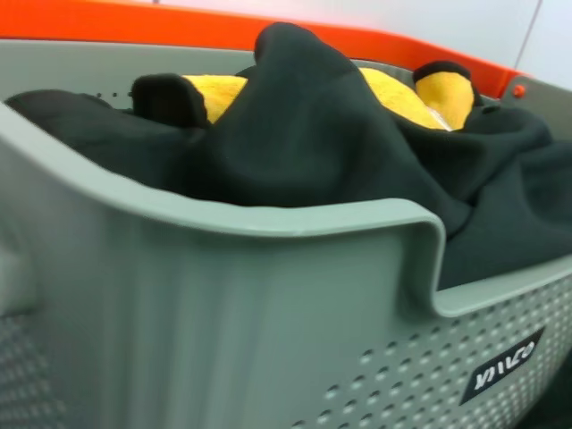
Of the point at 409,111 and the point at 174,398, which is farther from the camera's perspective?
the point at 409,111

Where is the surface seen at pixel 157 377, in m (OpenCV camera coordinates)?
(-0.028, 0.037, 0.125)

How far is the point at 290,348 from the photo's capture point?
0.133 m

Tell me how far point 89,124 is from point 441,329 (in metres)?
0.148

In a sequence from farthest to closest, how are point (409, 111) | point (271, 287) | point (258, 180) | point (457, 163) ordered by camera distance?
point (409, 111) > point (457, 163) > point (258, 180) > point (271, 287)

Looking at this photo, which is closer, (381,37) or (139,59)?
(139,59)

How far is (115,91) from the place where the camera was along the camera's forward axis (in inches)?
13.09

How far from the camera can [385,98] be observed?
0.327 metres

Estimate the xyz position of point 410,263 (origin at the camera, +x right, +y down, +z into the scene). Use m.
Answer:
(0.034, 0.012, 0.142)

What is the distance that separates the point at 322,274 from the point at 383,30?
1.216ft

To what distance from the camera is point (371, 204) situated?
0.123 m

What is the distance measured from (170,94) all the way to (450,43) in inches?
12.78

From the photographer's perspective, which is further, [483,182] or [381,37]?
[381,37]

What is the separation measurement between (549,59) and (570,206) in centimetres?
43.1

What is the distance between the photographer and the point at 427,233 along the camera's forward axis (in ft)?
0.436

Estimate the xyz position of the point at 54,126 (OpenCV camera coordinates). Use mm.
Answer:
(-86, -35, 210)

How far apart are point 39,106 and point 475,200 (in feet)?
0.578

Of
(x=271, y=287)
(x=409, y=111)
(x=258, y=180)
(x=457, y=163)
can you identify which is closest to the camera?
(x=271, y=287)

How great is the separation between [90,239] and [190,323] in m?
0.028

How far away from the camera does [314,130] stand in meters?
0.178

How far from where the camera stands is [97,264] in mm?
119

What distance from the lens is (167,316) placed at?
0.117m

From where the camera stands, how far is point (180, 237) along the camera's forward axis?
0.105m
